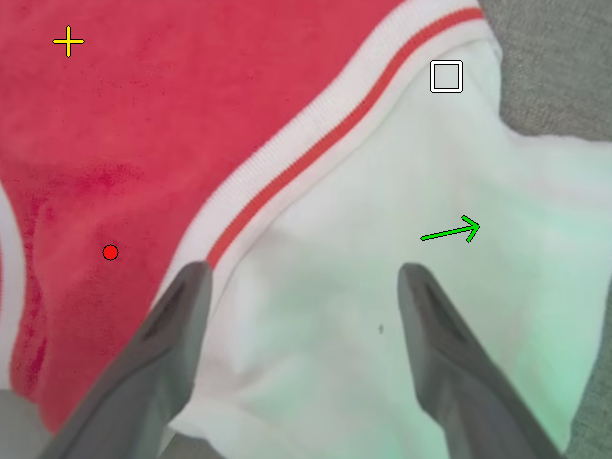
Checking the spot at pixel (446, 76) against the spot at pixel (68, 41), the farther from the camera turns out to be the spot at pixel (68, 41).
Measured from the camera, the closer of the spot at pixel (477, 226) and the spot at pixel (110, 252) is the spot at pixel (477, 226).
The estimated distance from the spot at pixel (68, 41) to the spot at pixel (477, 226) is 0.151 metres.
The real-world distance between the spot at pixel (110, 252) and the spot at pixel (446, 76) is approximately 0.117 metres.
